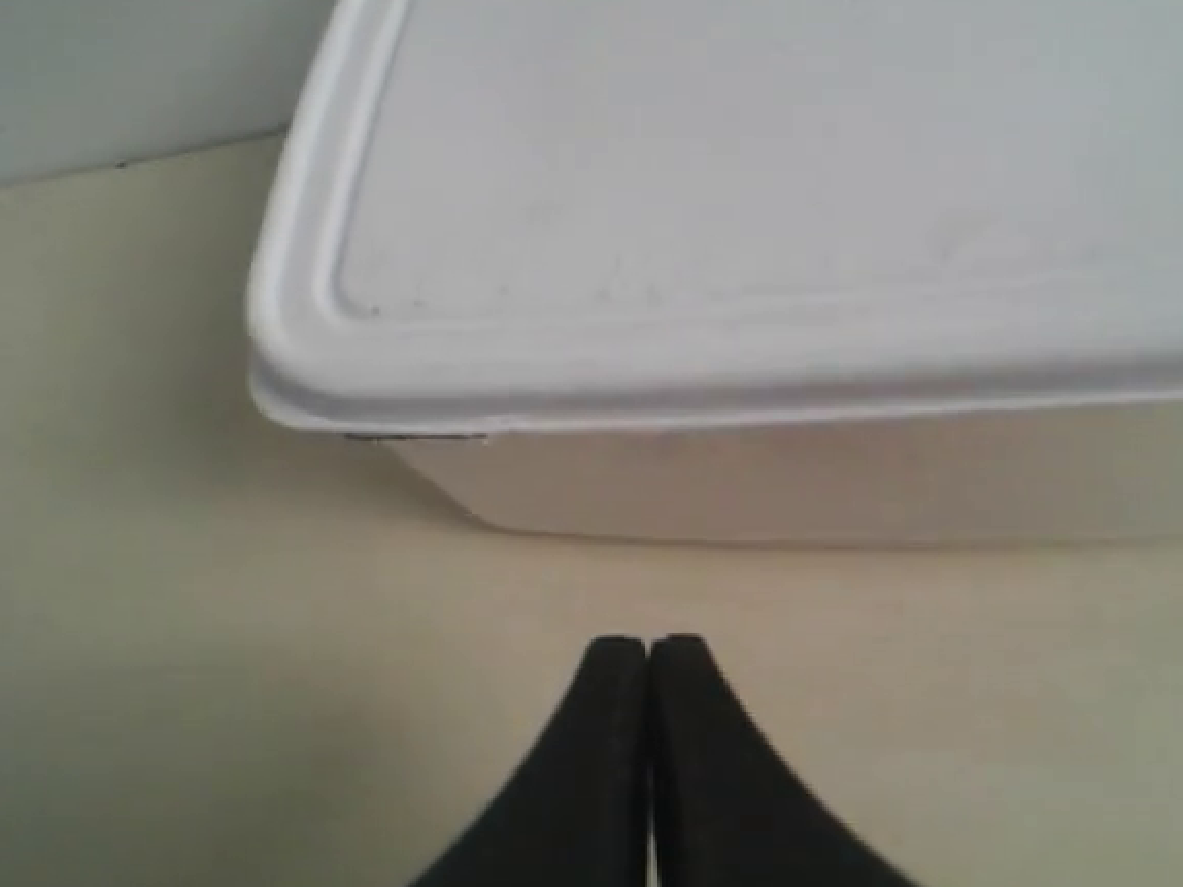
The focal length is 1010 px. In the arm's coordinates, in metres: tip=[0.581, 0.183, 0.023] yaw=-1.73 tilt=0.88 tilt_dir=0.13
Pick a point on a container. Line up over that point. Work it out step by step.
Container: pixel (806, 221)
Going straight down, the gripper lands at: (746, 782)
Error right in the picture ≈ 0.024 m
Error up in the picture ≈ 0.061 m
Picture right, in the arm's axes = (cos(yaw), sin(yaw)) = (cos(-1.73), sin(-1.73)) = (-0.159, -0.987)
Picture up, in the arm's axes = (-sin(yaw), cos(yaw)) = (0.987, -0.159)
Move = error right * picture right + error up * picture up = 0.024 * (-0.159, -0.987) + 0.061 * (0.987, -0.159) = (0.056, -0.033) m
New position = tip + move = (0.581, 0.183) + (0.056, -0.033) = (0.637, 0.150) m
Length of the move = sqrt(0.056^2 + (-0.033)^2) = 0.065 m
Already lined up (within 0.02 m)? 0.065 >= 0.02, so no
